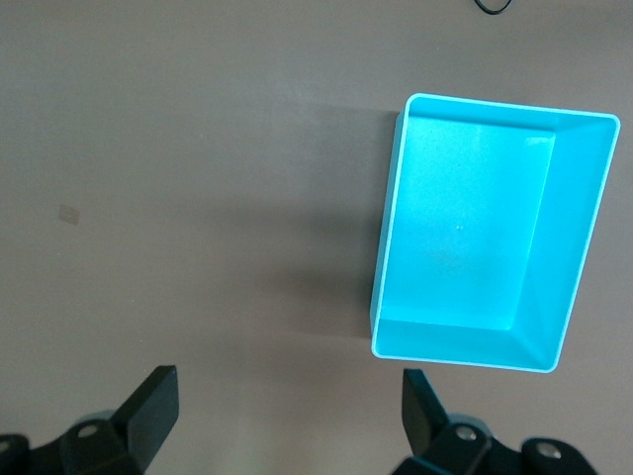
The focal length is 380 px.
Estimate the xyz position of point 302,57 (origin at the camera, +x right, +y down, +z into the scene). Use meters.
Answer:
(-0.022, -0.240, 0.505)

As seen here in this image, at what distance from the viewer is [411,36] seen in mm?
499

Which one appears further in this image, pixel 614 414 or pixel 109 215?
pixel 614 414

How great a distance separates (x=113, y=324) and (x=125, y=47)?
397mm

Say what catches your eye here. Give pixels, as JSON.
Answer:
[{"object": "blue box", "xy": [388, 257]}]

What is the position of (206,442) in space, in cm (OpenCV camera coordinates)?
(-18.6, 33.6, 62.6)

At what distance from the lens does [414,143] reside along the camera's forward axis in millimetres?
525

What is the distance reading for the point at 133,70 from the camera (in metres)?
0.51

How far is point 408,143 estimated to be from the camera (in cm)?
52.5

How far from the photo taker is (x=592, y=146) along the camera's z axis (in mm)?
455

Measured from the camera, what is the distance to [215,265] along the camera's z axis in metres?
0.56

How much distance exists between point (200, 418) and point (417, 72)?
0.62 metres

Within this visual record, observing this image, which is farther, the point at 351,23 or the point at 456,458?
the point at 351,23

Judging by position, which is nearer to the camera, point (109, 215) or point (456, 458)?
point (456, 458)

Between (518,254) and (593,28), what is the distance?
311mm

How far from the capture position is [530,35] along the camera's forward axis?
0.50m

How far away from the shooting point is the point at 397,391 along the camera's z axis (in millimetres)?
605

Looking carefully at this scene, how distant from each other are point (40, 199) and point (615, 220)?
0.83m
